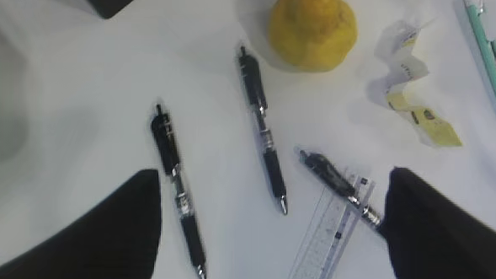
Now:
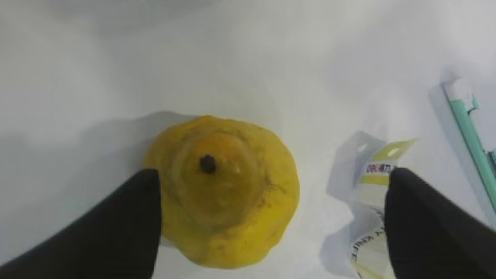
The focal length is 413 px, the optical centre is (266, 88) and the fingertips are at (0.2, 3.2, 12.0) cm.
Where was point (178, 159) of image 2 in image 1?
out of view
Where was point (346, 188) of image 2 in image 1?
[387, 54]
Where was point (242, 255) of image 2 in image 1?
[322, 58]
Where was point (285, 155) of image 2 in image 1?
[351, 11]
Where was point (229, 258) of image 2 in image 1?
[316, 57]
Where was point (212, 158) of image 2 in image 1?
out of view
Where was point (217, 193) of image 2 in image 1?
[317, 7]
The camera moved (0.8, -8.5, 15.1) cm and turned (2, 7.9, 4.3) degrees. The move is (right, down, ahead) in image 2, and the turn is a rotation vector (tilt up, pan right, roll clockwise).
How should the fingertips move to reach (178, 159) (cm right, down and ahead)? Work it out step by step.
Same point in image 1: out of view, so can't triangulate
Estimated depth ≈ 15.9 cm
Right of the camera = (x − centre x) × depth / focal length = (178 − 266) × 15.9 / 413 = -3.4 cm
Down from the camera = (y − centre y) × depth / focal length = (159 − 88) × 15.9 / 413 = 2.7 cm
From the fingertips = (right, down, depth) − fingertips = (-3.4, 2.7, 15.9) − (0.2, 3.2, 12.0) = (-3.6, -0.5, 3.9) cm
Between the fingers? no
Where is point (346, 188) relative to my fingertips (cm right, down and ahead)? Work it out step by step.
Same point in image 1: (387, 54)
Lens distortion: small
Corrected for the turn = (387, 54) rotated by (-2, -7.9, -4.3) degrees = (325, 63)
Parallax in y = 63 − 188 = -125 px
Pixels from centre = 63 − 88 = -25 px
Depth = (focal length × move down − pixels from centre × move ahead) / parallax = (413 × (-8.5) − (-25) × 15.1) / (-125) = (-3510.5 − (-377.5)) / (-125) = -3133 / (-125) = 25.1 cm
Right of the camera = (x − centre x) × depth / focal length = (346 − 266) × 25.1 / 413 = 4.9 cm
Down from the camera = (y − centre y) × depth / focal length = (188 − 88) × 25.1 / 413 = 6.1 cm
From the fingertips = (right, down, depth) − fingertips = (4.9, 6.1, 25.1) − (0.2, 3.2, 12.0) = (4.7, 2.9, 13.1) cm
Between the fingers? no
